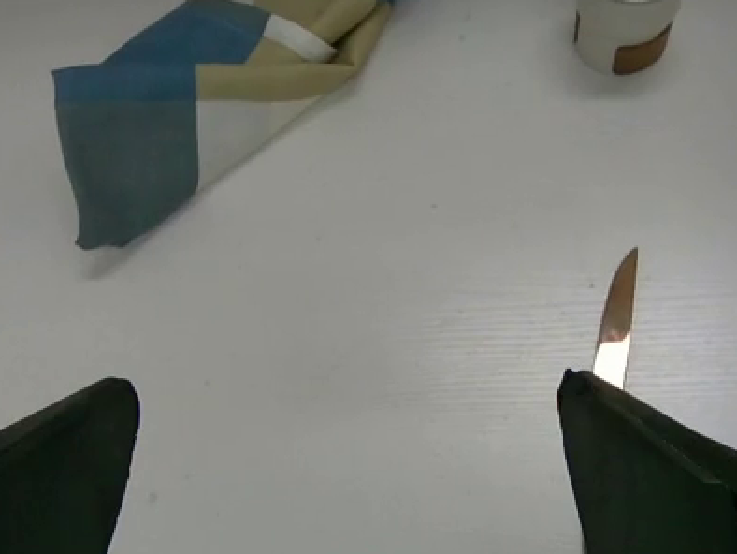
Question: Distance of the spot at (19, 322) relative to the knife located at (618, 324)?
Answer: Approx. 42.9 centimetres.

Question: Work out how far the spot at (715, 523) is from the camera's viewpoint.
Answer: Approx. 8.1 centimetres.

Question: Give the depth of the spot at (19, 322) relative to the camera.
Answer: Approx. 55.1 centimetres.

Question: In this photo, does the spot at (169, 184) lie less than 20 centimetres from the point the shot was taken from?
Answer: No.

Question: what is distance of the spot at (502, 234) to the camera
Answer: Approx. 51.6 centimetres.

